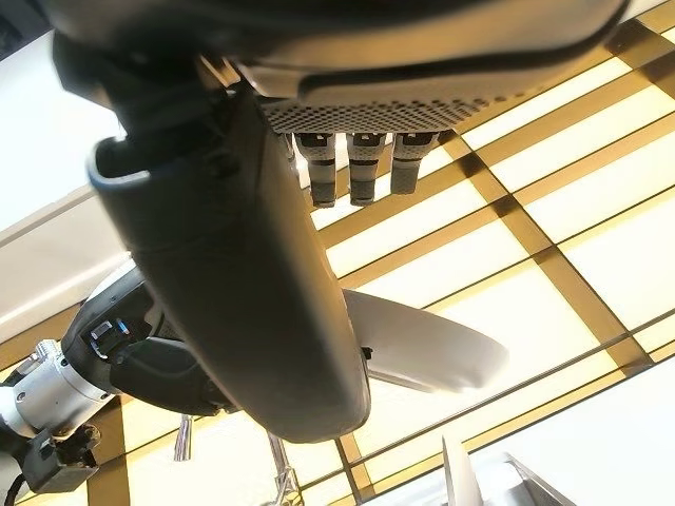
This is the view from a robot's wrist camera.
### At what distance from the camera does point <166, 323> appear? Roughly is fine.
19 cm.

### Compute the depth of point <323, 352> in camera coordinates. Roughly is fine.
8 cm.

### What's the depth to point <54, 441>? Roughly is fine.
23 cm.

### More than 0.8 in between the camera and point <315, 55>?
Yes.

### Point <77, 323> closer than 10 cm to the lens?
No.

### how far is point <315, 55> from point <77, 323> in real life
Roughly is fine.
24 cm.

